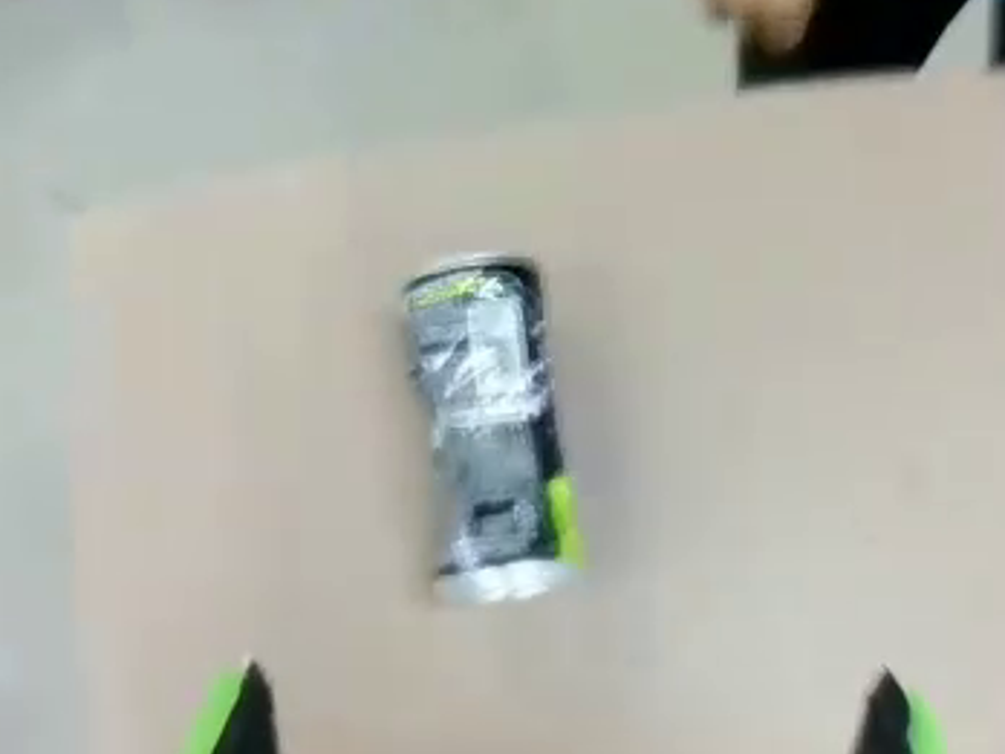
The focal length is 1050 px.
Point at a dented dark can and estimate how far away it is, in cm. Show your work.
Location: (475, 307)
Opposite edges: (473, 255), (513, 599)
Apparent size = √((513 − 473)² + (599 − 255)²) = 346 px
True size ≈ 12.0 cm
Distance from the camera = focal length × true size / apparent size = 1050 × 12.0 / 346 = 36.4 cm
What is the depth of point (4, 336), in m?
1.395
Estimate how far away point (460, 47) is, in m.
1.441
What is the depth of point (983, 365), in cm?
39.0
